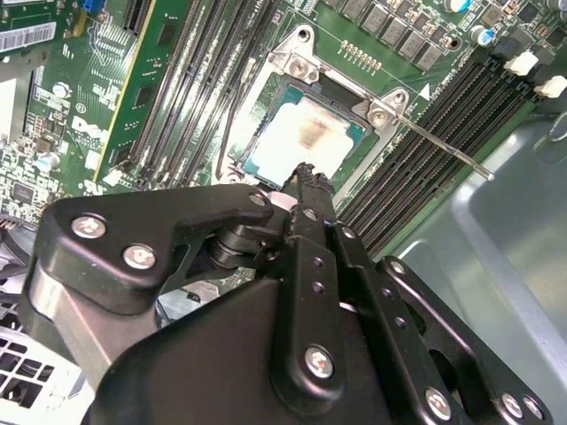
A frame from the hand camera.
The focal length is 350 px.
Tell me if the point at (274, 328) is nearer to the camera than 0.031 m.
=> Nope.
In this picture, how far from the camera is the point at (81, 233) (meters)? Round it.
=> Looks like 0.07 m.
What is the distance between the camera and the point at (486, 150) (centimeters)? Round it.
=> 19 cm.
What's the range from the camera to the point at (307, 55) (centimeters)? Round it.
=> The camera is 16 cm from the point at (307, 55).
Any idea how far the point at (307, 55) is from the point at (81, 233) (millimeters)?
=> Straight line: 133 mm.
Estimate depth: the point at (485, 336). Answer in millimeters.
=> It's 149 mm away.
